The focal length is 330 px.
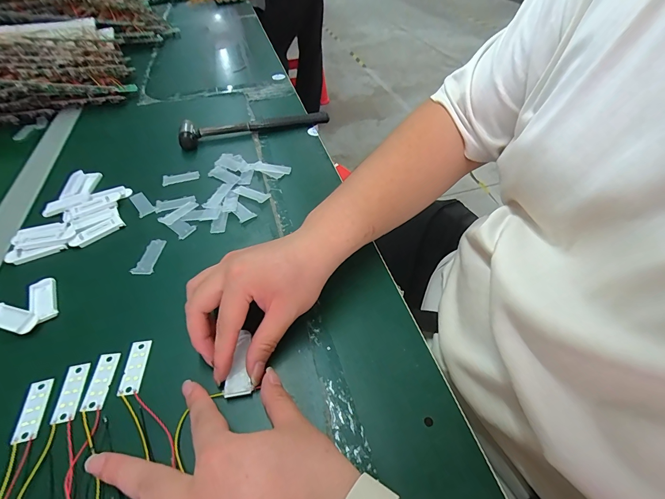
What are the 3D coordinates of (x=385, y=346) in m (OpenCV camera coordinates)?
(0.045, 0.083, 0.283)

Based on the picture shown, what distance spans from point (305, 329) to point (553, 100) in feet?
0.863

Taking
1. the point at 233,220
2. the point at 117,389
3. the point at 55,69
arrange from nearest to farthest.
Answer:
the point at 117,389
the point at 233,220
the point at 55,69

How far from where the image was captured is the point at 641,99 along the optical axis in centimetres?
17.7

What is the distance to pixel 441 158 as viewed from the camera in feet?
1.146

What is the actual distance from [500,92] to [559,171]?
0.386 feet

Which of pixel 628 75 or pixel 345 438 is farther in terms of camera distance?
pixel 345 438

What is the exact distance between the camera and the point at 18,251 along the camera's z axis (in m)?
0.360

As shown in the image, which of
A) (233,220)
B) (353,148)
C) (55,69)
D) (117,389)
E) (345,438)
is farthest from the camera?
(353,148)

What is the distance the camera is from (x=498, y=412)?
24.1cm

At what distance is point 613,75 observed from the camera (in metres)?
0.194

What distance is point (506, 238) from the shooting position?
0.873ft

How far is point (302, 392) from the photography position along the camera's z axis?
26.0 centimetres

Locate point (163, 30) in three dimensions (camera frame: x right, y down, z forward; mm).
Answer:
(-464, -601, 913)

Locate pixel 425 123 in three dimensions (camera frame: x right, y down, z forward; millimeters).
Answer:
(99, -134, 352)

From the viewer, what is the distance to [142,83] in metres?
0.699

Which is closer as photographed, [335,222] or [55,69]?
[335,222]

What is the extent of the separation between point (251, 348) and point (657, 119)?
0.937ft

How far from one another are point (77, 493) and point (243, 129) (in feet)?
1.579

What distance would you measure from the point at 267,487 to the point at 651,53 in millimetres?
301

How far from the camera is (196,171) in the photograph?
0.467m

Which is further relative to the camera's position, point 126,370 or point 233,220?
point 233,220

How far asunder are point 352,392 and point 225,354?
0.338 ft
